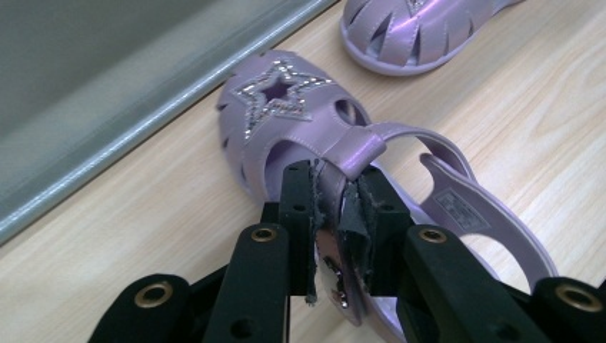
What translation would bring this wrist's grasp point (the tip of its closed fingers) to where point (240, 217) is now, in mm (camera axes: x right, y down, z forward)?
(-43, 17, 54)

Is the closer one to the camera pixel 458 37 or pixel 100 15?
pixel 458 37

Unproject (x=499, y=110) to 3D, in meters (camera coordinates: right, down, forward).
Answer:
(0.115, -0.036, 0.181)

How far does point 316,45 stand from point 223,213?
0.124 m

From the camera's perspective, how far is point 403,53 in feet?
0.536

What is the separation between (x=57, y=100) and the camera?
0.647 feet

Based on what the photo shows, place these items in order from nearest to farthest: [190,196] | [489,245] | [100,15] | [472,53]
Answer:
[489,245], [190,196], [472,53], [100,15]

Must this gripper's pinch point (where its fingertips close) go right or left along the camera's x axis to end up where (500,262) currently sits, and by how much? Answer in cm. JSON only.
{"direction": "right", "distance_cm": 8.6}

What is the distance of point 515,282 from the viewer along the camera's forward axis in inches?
5.65

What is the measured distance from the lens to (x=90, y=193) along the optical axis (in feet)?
0.582

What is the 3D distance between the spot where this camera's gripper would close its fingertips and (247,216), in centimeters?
6.9

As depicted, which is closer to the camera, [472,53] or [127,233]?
[127,233]

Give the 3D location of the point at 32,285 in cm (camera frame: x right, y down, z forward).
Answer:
(-14.2, 5.9, 16.1)

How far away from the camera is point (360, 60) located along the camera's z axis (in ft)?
0.576

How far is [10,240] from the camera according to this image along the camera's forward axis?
0.170 m

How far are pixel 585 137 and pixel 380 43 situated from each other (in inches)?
4.98

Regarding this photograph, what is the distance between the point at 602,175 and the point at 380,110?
12.1cm

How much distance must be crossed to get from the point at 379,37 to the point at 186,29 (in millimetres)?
133

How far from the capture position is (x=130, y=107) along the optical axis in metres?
0.192

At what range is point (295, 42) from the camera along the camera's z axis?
20.7 centimetres

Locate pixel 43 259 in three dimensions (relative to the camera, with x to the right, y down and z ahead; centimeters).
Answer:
(-14.0, 4.7, 16.6)

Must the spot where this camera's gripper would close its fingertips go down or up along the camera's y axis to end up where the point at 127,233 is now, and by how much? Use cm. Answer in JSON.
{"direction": "down", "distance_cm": 2.6}

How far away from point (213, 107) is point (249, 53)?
41mm

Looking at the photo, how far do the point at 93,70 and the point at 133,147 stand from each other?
2.68 inches

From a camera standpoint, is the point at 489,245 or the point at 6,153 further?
the point at 6,153

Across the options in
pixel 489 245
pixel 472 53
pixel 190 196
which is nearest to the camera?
pixel 489 245

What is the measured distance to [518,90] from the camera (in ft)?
0.607
